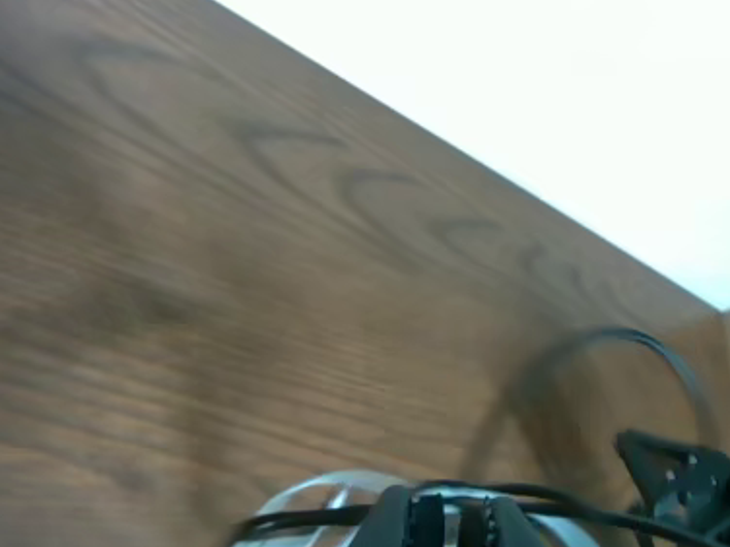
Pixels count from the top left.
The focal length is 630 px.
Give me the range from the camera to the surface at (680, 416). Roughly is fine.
80 cm

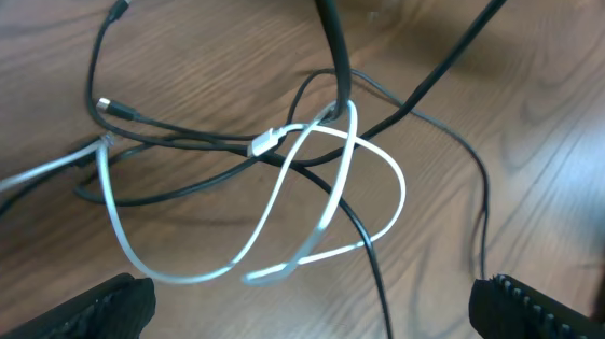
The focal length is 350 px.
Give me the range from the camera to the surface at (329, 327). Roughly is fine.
29 cm

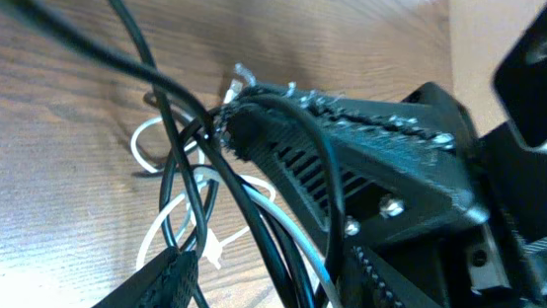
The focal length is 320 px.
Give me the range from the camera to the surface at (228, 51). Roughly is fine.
35 cm

